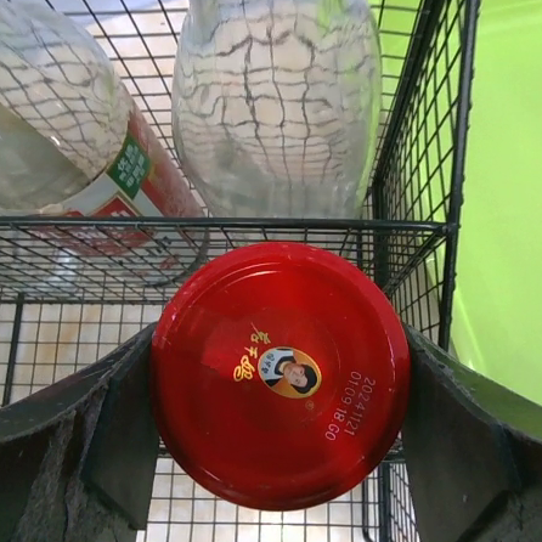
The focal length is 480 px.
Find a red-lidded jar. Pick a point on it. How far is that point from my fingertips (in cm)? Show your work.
Where the fingertips would meet: pixel (285, 335), depth ≈ 14.9 cm
Red-lidded jar: pixel (280, 350), depth ≈ 11.5 cm
Forward = object depth - fingertip depth = 11.5 - 14.9 = -3.4 cm
Right of the fingertips ≈ -0.1 cm
Down from the fingertips ≈ -0.1 cm
Straight-line distance = √(forward² + right² + down²) = √((-3.4)² + (-0.1)² + (-0.1)²) = 3.4 cm
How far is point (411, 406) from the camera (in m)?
0.116
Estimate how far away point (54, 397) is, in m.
0.089
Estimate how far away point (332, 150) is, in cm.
12.2
